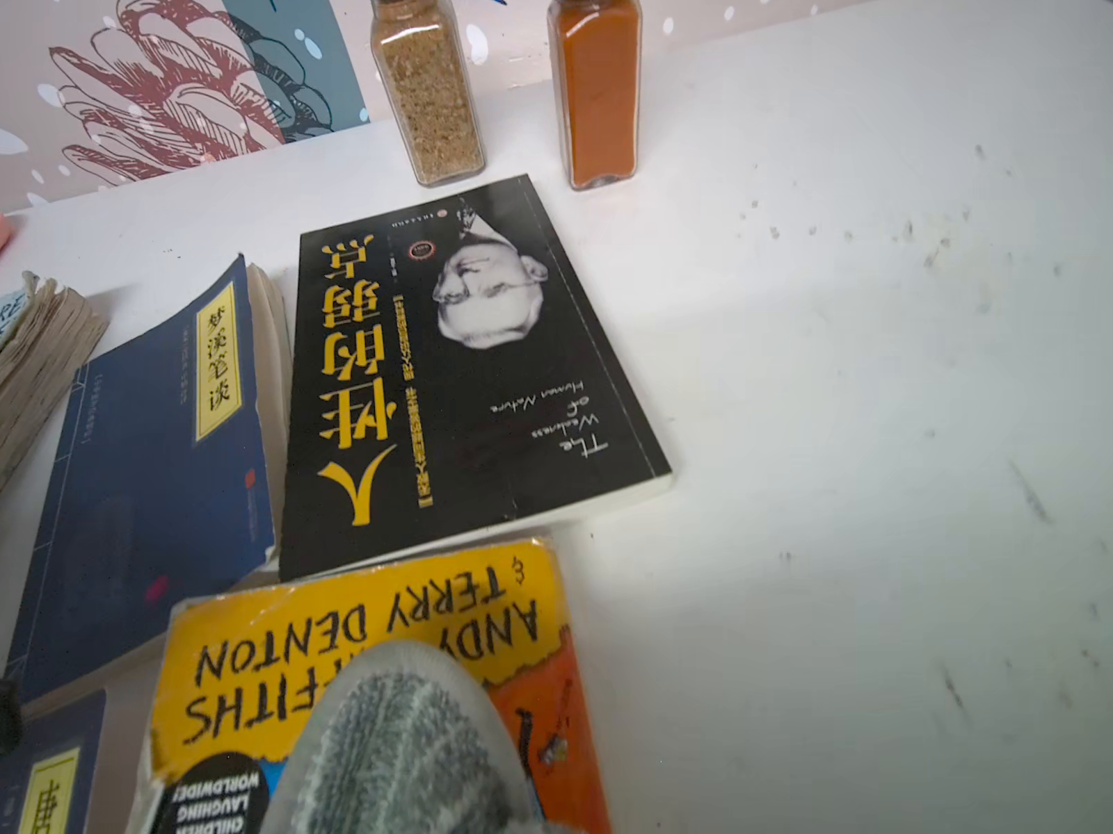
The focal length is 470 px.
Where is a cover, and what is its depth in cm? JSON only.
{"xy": [154, 531], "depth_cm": 20.5}
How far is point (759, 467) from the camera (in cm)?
17.0
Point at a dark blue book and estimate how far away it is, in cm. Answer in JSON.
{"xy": [34, 791], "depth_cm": 15.5}
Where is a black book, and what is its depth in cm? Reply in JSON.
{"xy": [469, 427], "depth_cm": 19.8}
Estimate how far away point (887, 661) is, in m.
0.144
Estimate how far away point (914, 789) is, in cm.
13.8
